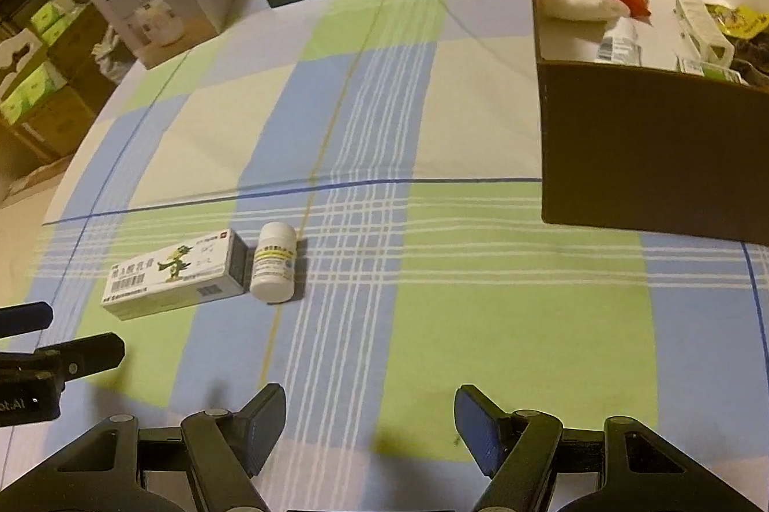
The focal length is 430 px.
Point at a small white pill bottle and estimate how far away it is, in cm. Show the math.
Location: (276, 262)
Edges: (271, 304), (276, 222)
Span in pixels = √((276 − 271)² + (304 − 222)²) = 82 px
True span ≈ 5.3 cm
Depth = focal length × true span ÷ span in pixels = 430 × 5.3 ÷ 82 = 27.8 cm
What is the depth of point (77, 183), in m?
0.455
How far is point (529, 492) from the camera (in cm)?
6.3
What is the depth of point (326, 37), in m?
0.408
